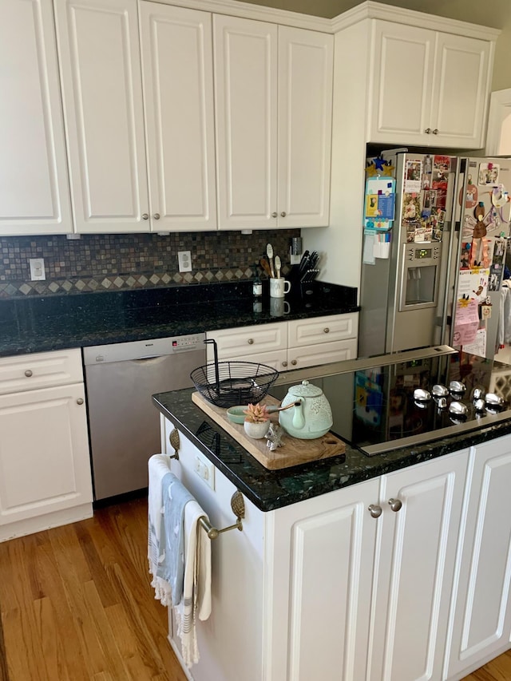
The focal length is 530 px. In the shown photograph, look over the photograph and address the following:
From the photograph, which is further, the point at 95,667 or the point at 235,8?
the point at 235,8

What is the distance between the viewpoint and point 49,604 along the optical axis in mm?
2088

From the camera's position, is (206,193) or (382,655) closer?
(382,655)

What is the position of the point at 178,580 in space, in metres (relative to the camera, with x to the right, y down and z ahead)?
(-0.20, 0.61, 1.35)

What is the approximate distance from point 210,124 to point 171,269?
0.85 metres

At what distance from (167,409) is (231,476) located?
460 mm

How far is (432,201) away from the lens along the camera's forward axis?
2947 mm

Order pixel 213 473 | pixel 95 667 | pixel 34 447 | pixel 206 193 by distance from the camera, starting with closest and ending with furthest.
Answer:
pixel 213 473
pixel 95 667
pixel 34 447
pixel 206 193

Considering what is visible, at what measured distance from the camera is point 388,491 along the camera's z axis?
1.34 meters

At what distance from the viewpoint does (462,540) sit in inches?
60.9

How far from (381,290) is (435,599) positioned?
1847 mm

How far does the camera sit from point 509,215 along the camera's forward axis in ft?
10.6

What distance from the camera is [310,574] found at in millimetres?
1247

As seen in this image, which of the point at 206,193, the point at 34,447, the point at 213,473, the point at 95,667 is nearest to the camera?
the point at 213,473

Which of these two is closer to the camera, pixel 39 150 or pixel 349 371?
pixel 349 371

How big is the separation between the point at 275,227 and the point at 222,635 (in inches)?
87.7

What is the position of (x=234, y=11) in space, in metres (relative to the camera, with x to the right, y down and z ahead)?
(-0.11, -1.68, 2.72)

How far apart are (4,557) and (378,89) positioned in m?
2.98

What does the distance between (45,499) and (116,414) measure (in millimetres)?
508

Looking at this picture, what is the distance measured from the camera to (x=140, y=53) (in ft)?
8.38

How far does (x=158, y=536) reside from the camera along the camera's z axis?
1.52 m

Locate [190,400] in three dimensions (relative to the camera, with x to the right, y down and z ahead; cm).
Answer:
(-21, 19, 169)

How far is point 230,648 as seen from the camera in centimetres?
140
